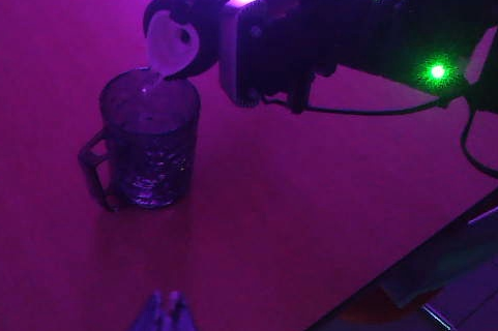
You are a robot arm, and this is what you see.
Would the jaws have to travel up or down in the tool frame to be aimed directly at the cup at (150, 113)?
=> down
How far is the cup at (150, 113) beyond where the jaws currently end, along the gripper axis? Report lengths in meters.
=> around 0.300 meters
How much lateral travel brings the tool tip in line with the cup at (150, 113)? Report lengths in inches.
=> left 1.8 inches
